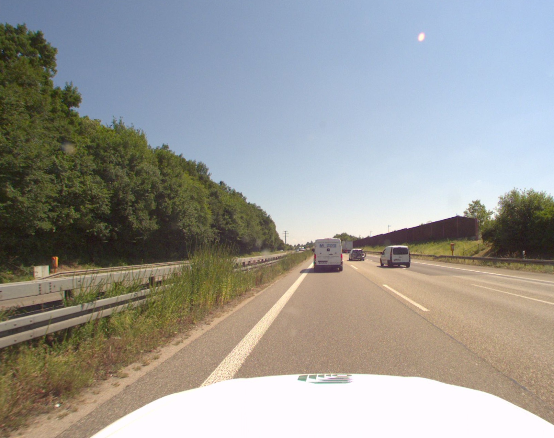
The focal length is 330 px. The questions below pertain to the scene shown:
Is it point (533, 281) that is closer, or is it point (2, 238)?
point (533, 281)

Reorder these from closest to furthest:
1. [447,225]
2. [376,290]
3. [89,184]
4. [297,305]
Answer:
[297,305] < [376,290] < [89,184] < [447,225]

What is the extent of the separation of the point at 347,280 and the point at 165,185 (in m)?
38.6

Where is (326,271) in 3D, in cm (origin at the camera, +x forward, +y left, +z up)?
(2302, -359, -368)

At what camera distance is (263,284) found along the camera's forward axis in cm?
1502

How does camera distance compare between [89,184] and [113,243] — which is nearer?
[89,184]

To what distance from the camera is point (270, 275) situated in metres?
17.1

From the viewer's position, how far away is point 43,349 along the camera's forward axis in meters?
4.33

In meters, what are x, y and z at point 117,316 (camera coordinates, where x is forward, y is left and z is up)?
(6.34, 2.82, -1.77)

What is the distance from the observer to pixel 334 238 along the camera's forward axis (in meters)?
21.1

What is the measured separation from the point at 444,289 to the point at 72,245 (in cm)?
3955

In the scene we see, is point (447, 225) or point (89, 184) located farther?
point (447, 225)

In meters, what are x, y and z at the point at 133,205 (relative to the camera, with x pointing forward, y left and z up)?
(44.67, 17.47, 1.42)

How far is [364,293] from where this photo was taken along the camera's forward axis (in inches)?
434

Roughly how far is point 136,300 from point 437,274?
16.9 meters

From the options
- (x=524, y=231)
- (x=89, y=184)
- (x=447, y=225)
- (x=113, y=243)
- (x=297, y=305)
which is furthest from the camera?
(x=447, y=225)

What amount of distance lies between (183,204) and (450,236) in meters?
43.4

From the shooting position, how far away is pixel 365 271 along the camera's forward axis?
2195 cm

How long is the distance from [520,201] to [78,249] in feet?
148

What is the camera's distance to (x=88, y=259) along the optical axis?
41.1m

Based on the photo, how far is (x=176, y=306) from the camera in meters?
8.04

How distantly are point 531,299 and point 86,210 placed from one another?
37290 mm

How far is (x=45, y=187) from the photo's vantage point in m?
29.3
